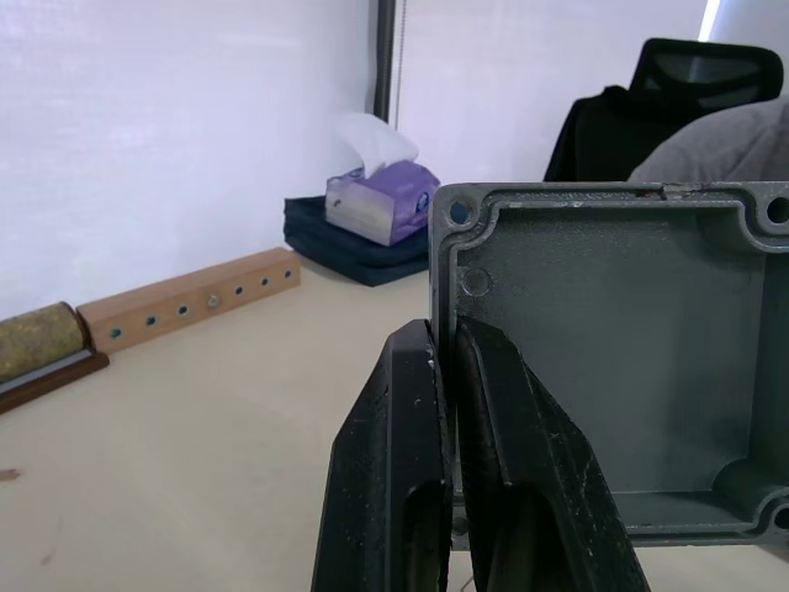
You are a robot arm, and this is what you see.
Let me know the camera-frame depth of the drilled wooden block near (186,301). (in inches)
17.4 inches

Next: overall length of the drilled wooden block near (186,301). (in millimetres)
201 millimetres

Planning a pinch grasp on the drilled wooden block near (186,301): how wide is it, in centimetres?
4.4 centimetres

